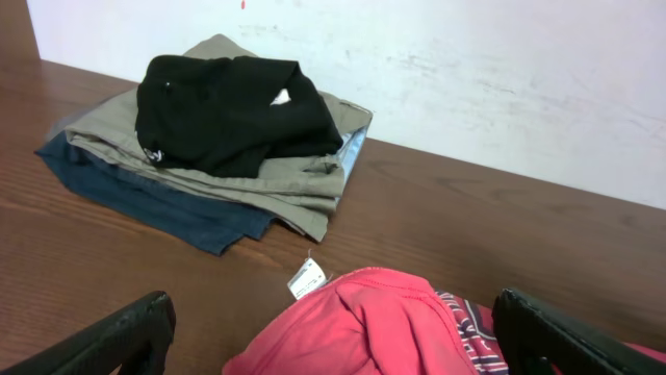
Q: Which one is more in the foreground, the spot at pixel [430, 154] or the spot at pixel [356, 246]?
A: the spot at pixel [356, 246]
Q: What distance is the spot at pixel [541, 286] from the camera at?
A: 378mm
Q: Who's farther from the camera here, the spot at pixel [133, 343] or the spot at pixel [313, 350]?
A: the spot at pixel [313, 350]
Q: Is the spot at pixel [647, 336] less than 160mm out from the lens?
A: no
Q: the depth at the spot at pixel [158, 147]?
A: 312mm
